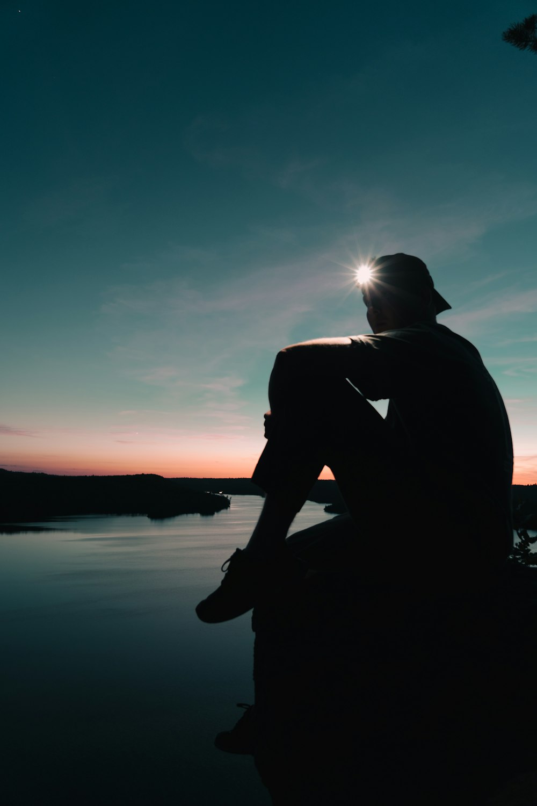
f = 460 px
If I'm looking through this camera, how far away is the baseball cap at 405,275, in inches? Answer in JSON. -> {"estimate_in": 58.3}
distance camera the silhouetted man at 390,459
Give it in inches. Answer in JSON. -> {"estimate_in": 42.1}
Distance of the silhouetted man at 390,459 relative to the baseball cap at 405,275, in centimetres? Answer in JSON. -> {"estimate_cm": 70.0}
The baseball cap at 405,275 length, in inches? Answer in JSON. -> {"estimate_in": 11.6}
